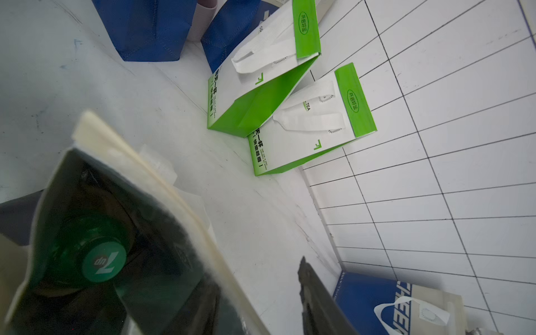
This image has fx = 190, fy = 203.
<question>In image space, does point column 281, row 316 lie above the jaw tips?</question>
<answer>No</answer>
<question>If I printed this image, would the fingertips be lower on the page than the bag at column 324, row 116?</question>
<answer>Yes</answer>
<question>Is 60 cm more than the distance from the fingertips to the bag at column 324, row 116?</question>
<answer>Yes</answer>
